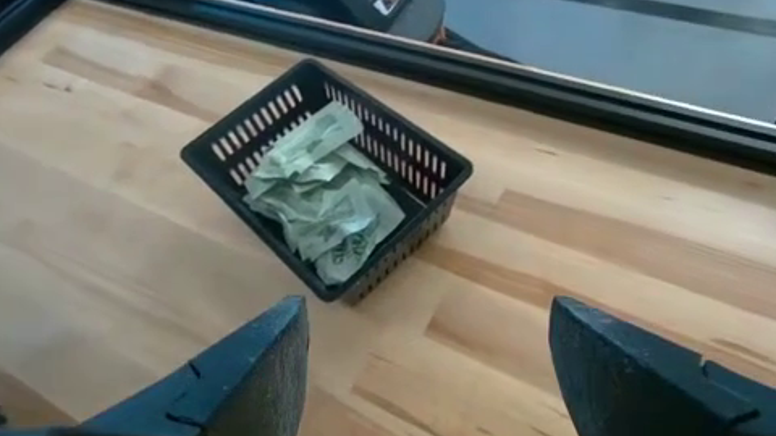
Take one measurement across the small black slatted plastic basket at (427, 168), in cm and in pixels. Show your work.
Actual span ≈ 11.2 cm
Edge pixels: (261, 238), (389, 110)
Span in the image = sqrt((389 - 261)^2 + (238 - 110)^2) = 181 px
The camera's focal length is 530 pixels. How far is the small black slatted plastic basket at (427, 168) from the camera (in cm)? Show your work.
Depth = focal length * actual span / span in the image = 530 * 11.2 / 181 = 32.8 cm
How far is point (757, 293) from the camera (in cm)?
28.7
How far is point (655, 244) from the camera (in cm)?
31.1
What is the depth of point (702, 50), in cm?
157.8
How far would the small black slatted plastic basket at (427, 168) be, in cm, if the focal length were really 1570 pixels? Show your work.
Depth = focal length * actual span / span in the image = 1570 * 11.2 / 181 = 97.1 cm
